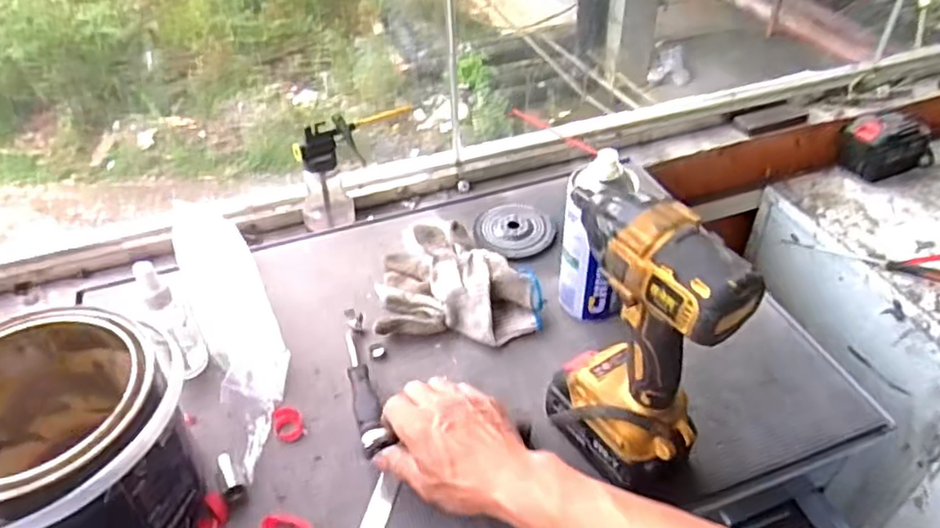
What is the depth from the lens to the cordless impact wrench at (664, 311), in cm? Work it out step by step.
Edge pixels: (635, 192), (635, 488)
Real span across the line of sight ≈ 22.2 cm
Span in pixels = 488 − 192 = 296 px
Focal length ≈ 650 px
Distance from the camera = focal length × real span ÷ span in pixels = 650 × 22.2 ÷ 296 = 48.8 cm
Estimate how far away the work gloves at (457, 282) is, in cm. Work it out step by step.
Edge pixels: (374, 290), (541, 290)
Real span across the line of sight ≈ 18.0 cm
Span in pixels = 541 − 374 = 167 px
Distance from the camera = focal length × real span ÷ span in pixels = 650 × 18.0 ÷ 167 = 70.1 cm
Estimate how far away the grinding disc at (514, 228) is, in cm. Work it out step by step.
Edge pixels: (473, 230), (555, 230)
Real span across the line of sight ≈ 9.9 cm
Span in pixels = 555 − 473 = 82 px
Distance from the camera = focal length × real span ÷ span in pixels = 650 × 9.9 ÷ 82 = 78.5 cm
